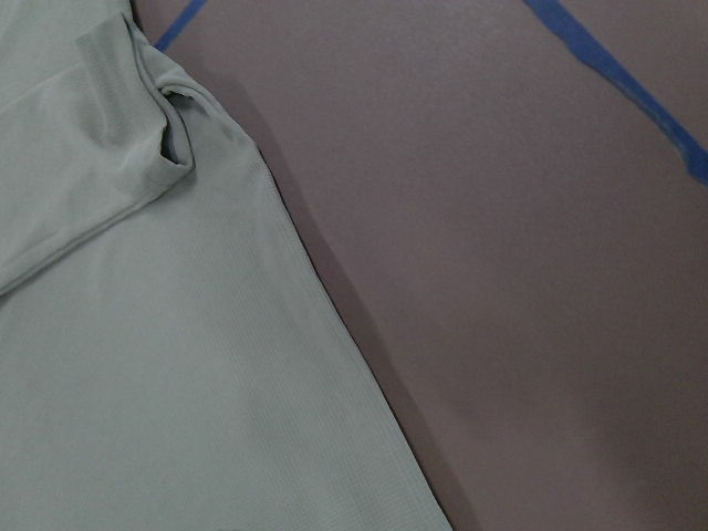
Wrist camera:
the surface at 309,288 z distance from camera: 10.3 in
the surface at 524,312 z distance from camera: 8.5 in
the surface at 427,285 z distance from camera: 9.3 in
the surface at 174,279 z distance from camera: 11.9 in
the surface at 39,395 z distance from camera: 13.7 in
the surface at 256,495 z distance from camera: 10.3 in
